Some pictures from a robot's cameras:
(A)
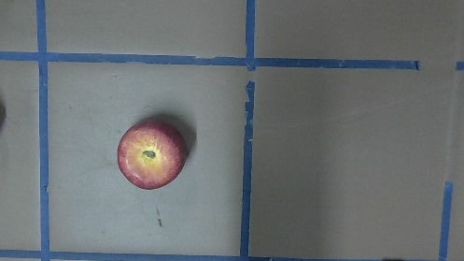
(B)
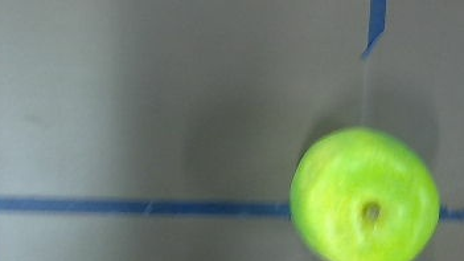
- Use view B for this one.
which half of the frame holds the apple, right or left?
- right
